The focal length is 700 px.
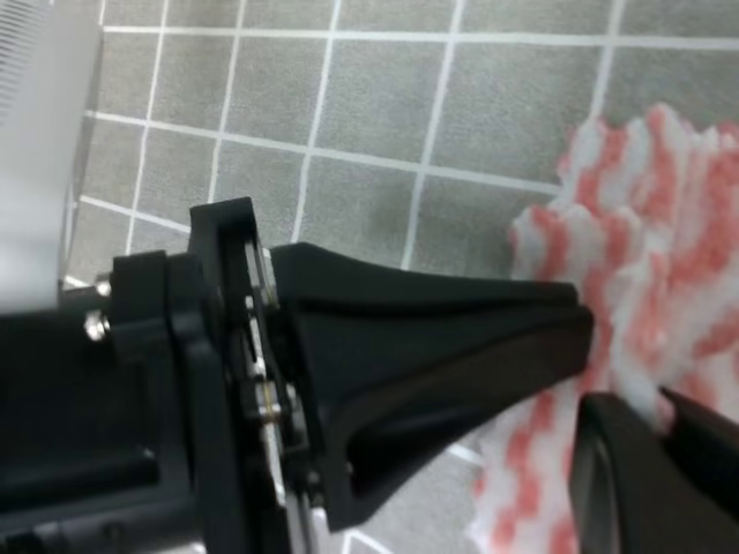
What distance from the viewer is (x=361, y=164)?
228mm

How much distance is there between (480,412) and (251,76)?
0.16m

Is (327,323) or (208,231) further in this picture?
(208,231)

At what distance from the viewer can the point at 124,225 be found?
31.0 cm

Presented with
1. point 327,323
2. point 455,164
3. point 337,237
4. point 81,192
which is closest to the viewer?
point 327,323

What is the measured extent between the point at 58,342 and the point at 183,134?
17.3cm

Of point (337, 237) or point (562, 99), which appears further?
point (337, 237)

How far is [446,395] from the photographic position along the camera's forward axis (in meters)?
0.15

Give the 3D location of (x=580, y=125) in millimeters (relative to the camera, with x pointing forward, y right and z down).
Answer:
(183, 58, -45)

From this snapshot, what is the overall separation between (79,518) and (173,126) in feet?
0.66

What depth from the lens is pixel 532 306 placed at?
159mm

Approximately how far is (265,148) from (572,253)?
12.6 cm

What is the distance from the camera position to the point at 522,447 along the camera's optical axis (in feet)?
0.61

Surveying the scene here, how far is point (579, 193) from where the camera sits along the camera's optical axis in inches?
7.11

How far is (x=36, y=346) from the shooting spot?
0.13 m

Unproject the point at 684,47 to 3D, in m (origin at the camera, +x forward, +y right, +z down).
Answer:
(0.168, 0.078, -0.059)

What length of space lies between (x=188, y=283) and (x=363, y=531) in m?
0.13

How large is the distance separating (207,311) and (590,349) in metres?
0.09

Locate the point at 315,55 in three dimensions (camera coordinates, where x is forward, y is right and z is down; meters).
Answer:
(0.242, -0.014, -0.083)

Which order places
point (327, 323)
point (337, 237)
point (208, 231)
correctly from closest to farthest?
point (327, 323), point (208, 231), point (337, 237)

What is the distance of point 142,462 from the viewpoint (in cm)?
12.3

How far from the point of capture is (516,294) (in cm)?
15.8

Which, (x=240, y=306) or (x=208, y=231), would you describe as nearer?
(x=240, y=306)
